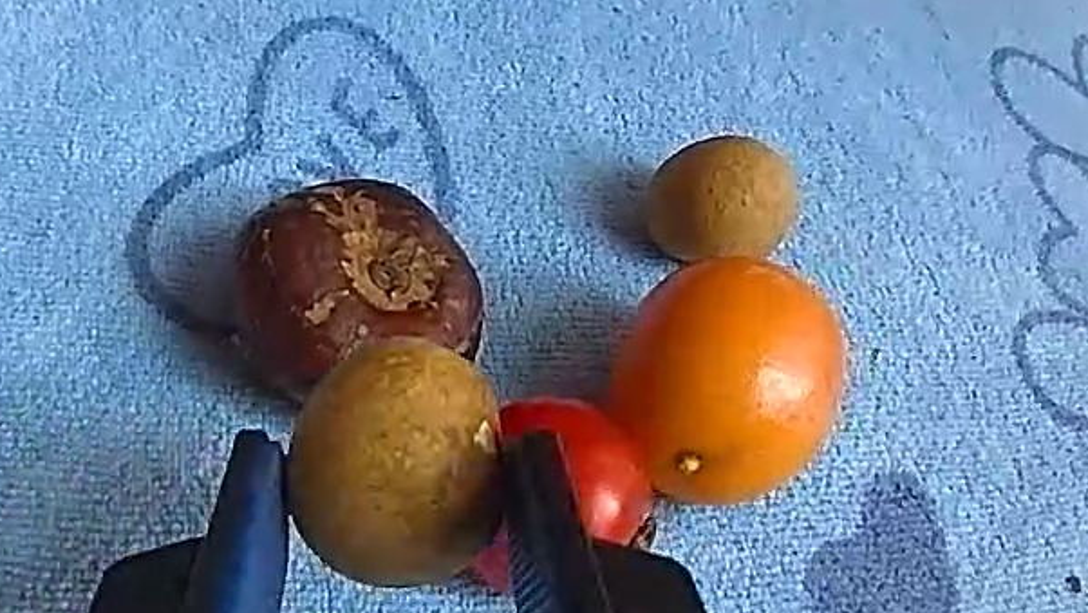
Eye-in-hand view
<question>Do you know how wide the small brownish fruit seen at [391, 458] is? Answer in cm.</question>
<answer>2.2</answer>
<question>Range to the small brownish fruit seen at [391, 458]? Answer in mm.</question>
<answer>113</answer>
